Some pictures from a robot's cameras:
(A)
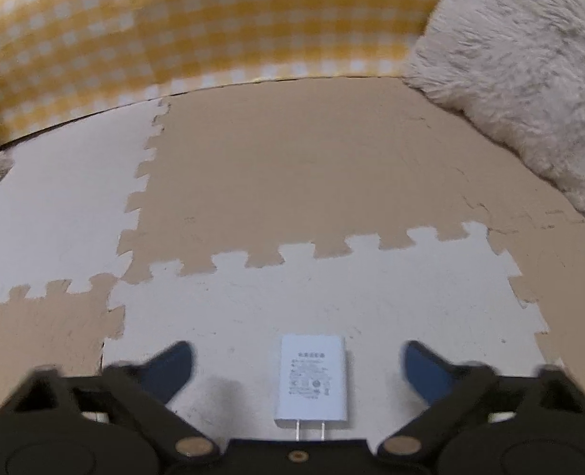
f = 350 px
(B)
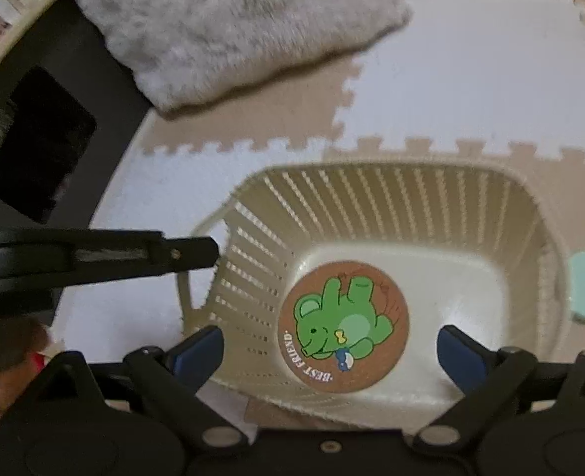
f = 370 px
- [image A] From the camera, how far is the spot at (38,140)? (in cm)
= 40.2
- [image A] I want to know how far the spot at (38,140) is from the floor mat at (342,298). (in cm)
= 47.5
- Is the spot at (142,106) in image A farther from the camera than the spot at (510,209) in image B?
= Yes.
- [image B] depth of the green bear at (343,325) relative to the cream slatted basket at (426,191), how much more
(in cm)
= 4.5
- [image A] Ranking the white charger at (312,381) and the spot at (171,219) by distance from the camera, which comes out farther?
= spot at (171,219)
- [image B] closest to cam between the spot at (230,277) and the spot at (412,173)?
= spot at (412,173)
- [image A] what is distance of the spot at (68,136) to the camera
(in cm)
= 39.4
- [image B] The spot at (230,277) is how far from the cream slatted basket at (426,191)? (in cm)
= 13.7
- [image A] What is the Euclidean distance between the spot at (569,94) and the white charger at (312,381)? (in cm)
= 31.5
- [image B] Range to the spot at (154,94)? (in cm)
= 44.6
